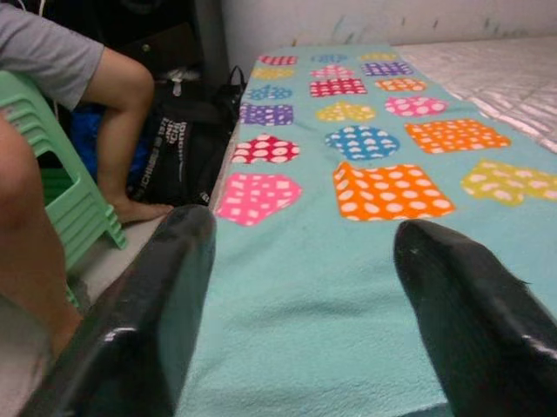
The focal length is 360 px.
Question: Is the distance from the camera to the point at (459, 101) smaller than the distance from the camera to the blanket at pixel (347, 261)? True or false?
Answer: False

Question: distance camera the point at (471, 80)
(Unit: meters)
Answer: Close to 0.865 meters.

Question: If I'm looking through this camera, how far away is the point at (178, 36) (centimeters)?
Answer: 100.1 centimeters from the camera.

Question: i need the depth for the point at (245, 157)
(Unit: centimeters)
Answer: I'd estimate 56.3 centimeters.

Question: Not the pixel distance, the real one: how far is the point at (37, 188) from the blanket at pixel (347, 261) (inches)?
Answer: 18.9 inches

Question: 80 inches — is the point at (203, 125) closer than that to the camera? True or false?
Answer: True

